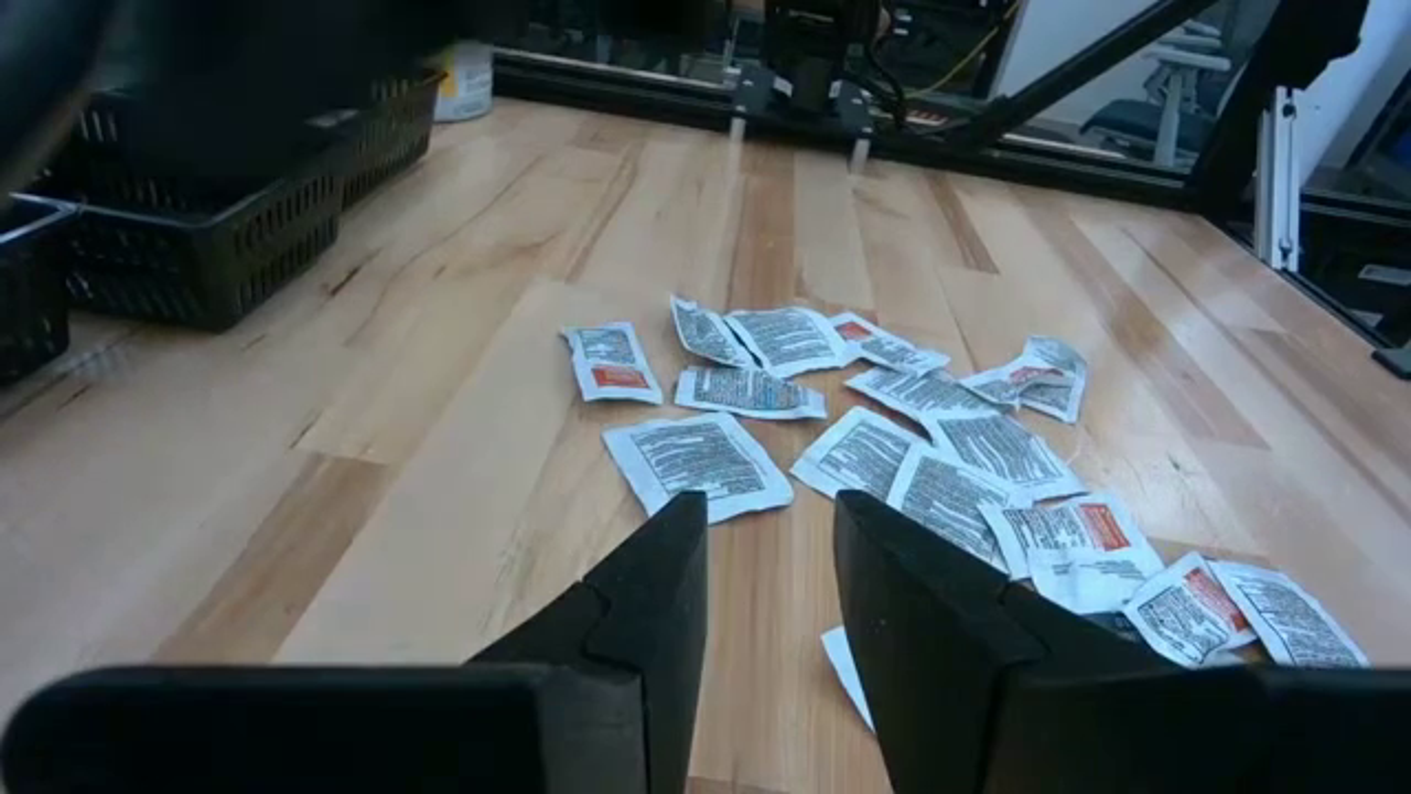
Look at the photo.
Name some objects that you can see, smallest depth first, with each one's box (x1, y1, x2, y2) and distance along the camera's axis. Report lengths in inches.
black plastic basket: [31, 95, 348, 331], 9.8 in
black plastic basket: [344, 68, 445, 207], 16.0 in
white plastic container: [434, 42, 494, 124], 21.1 in
office chair: [1083, 0, 1279, 168], 88.1 in

